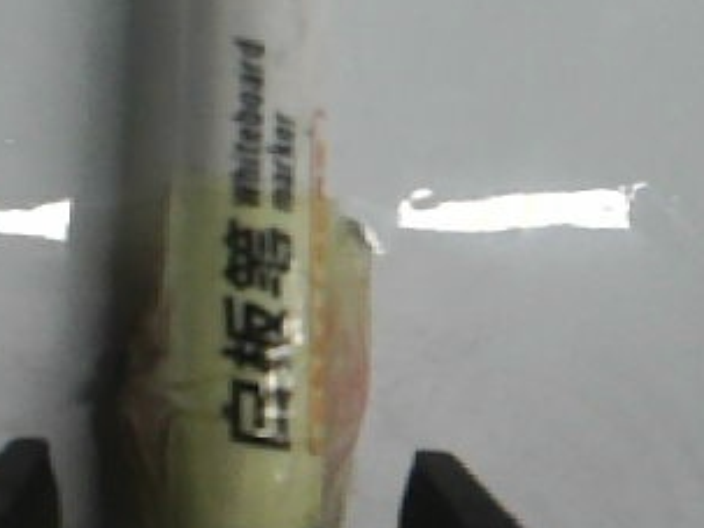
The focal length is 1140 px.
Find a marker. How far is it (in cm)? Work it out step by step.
Pixel: (252, 215)
Edge pixels: (169, 249), (327, 253)
Span in the image = sqrt((327 - 169)^2 + (253 - 249)^2) = 158 px
True span: about 1.4 cm
Depth = focal length * true span / span in the image = 1140 * 1.4 / 158 = 10.1 cm
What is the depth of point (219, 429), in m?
0.099
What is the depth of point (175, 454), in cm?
10.1
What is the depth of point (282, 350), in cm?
9.9
